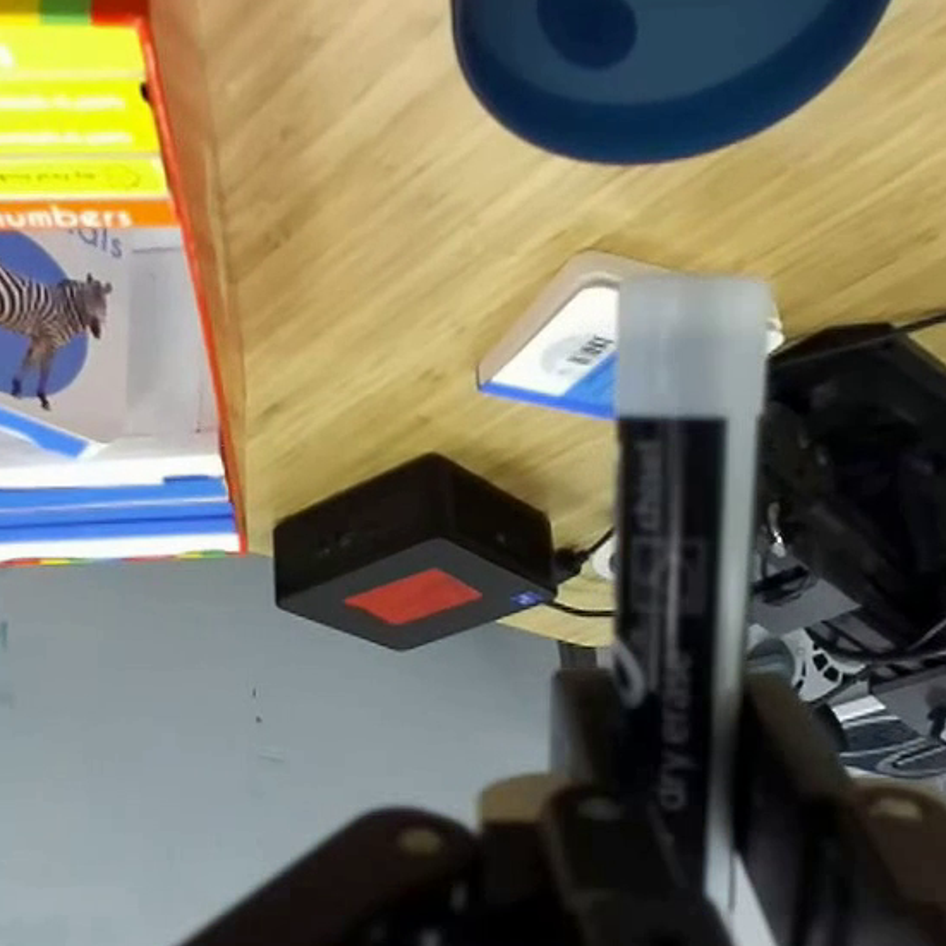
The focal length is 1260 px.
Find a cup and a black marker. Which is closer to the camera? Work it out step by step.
Cup: pixel (677, 110), depth: about 28.5 cm
Black marker: pixel (677, 514), depth: about 15.0 cm
Comparison: 15.0 < 28.5
Closer: black marker
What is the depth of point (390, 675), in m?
1.58
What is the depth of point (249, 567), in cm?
148.2
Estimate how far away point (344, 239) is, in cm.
49.5
